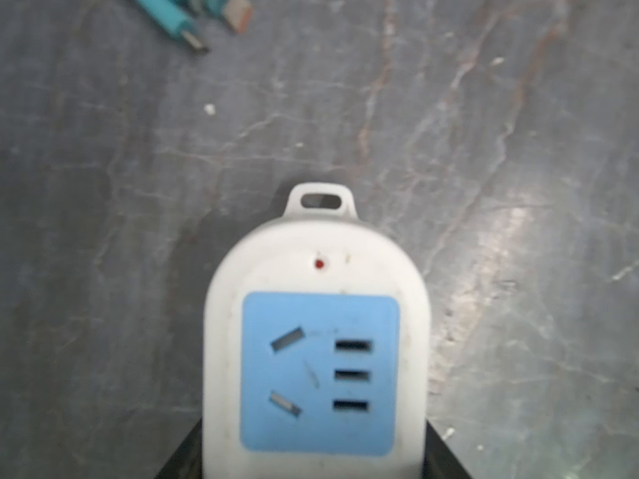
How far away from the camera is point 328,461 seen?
0.223ft

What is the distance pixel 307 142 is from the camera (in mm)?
95

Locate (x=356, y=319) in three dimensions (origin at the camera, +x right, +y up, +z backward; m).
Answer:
(0.008, -0.016, -0.067)

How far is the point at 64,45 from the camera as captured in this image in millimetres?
89

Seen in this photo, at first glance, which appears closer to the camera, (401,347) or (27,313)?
(401,347)

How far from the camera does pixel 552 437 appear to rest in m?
0.104

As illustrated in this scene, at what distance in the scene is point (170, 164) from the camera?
0.092m

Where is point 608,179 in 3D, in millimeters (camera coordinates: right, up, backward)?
(92, 18, -102)

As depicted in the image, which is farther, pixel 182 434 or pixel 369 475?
pixel 182 434

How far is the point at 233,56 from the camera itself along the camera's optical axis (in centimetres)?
9.2

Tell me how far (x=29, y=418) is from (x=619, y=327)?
19.2 centimetres

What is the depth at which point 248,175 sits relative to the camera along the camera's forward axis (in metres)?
0.094

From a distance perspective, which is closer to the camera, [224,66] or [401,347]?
[401,347]

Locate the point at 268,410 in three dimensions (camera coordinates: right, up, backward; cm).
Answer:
(-1.1, -3.5, -6.7)

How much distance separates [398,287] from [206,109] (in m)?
0.073

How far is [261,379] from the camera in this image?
0.220ft

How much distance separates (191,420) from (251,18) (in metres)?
0.116

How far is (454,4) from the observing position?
0.096 metres

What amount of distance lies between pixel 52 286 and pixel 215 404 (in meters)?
0.066

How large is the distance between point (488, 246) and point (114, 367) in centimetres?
12.3

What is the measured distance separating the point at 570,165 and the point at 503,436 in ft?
0.281
